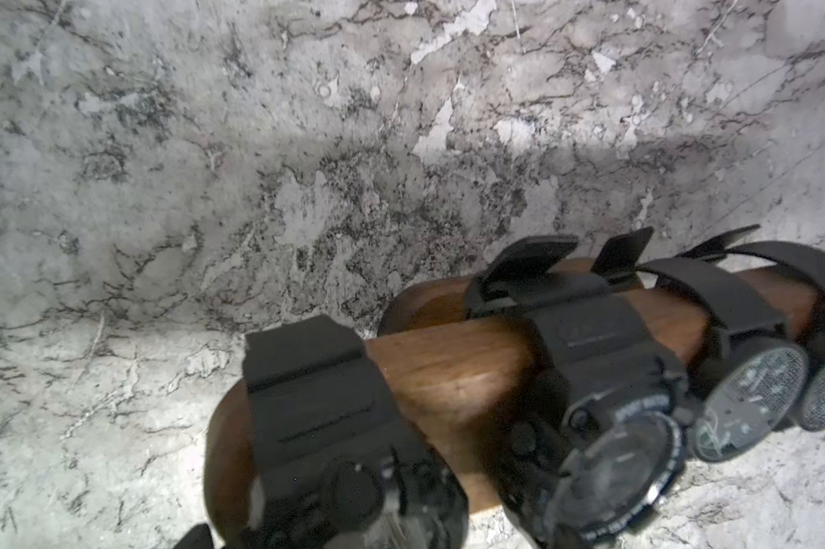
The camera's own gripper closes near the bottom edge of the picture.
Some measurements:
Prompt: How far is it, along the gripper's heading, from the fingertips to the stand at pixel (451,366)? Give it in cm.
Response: 2.5 centimeters.

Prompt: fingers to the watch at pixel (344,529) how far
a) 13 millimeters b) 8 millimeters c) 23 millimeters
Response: c

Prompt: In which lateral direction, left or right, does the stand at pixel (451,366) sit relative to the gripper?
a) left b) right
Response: b

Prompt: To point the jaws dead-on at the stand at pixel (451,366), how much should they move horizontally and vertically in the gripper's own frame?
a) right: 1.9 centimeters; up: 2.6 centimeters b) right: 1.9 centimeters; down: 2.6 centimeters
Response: a

